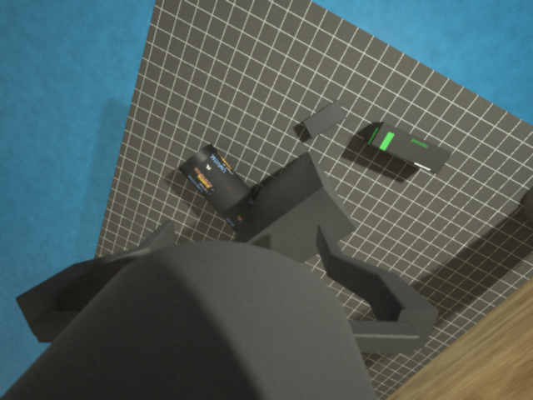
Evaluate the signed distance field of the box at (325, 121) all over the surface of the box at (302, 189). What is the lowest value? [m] around 0.02 m
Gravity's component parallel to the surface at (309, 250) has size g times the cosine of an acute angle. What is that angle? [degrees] around 90 degrees
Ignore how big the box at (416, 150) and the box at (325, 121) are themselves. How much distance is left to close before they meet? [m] around 0.04 m
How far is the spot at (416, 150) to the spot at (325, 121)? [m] around 0.13 m
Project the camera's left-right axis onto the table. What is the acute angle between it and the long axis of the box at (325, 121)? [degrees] around 32 degrees
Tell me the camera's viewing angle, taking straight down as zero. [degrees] around 20 degrees
